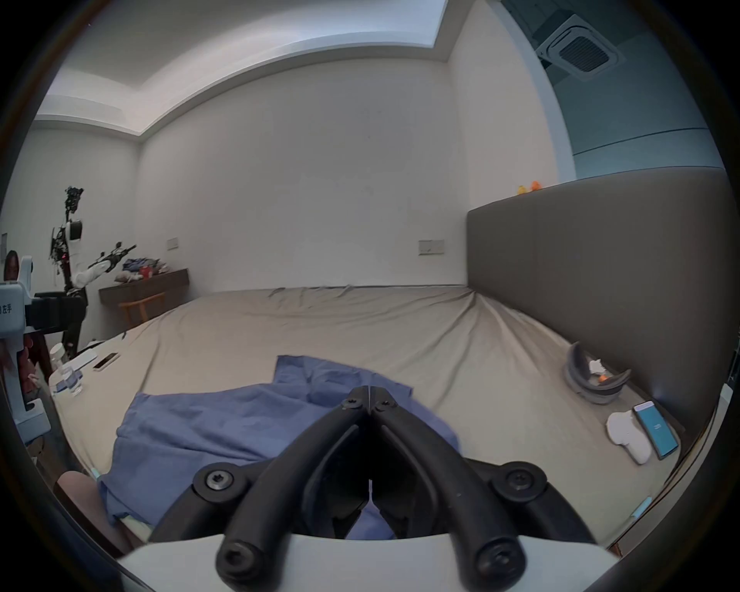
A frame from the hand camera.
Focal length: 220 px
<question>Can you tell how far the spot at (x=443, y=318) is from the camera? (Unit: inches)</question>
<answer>31.6 inches</answer>
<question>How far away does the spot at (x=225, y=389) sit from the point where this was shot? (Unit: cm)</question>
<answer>41.2 centimeters</answer>
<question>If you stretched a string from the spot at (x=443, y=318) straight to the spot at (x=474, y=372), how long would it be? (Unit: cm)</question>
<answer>36.4 centimeters</answer>
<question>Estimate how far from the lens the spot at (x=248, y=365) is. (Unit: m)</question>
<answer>0.521 meters</answer>
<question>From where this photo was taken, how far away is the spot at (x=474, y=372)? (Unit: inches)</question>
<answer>17.8 inches</answer>
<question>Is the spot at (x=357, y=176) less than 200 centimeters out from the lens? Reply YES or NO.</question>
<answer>YES</answer>
